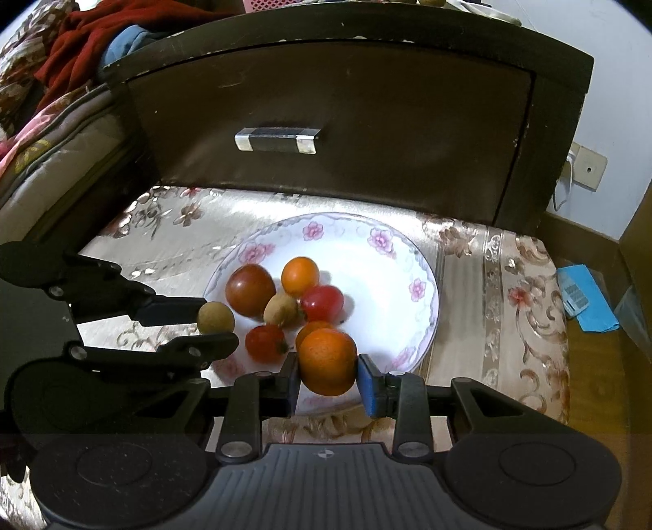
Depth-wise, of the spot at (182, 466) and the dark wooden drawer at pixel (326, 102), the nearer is the spot at (182, 466).
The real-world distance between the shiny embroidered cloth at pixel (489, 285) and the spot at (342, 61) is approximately twenty-three centimetres.
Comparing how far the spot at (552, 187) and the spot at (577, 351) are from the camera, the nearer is the spot at (552, 187).
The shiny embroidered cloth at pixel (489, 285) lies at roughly twenty-four centimetres from the camera.
